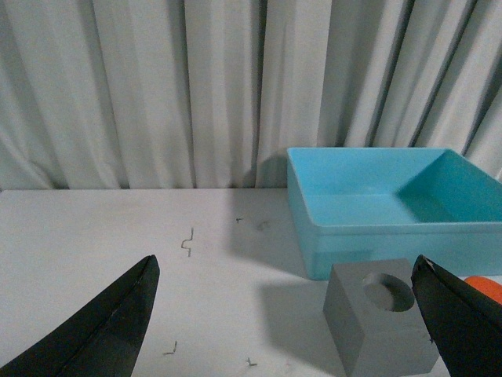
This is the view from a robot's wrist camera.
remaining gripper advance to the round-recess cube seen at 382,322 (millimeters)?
108 millimeters.
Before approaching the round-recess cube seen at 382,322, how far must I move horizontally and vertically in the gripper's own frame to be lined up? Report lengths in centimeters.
Right by 11.0 centimeters, then down by 17.3 centimeters.
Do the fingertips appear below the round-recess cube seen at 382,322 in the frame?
No.
